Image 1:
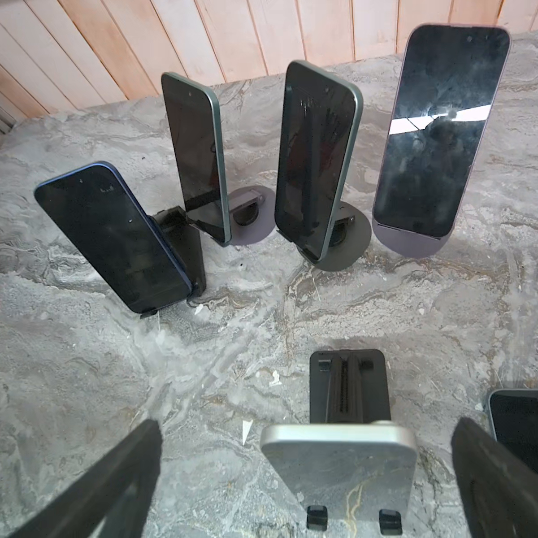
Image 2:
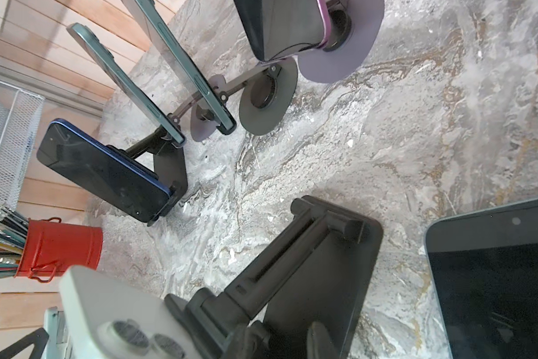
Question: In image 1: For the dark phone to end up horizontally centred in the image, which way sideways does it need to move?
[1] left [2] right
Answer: [2]

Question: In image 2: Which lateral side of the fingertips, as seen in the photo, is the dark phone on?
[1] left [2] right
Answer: [1]

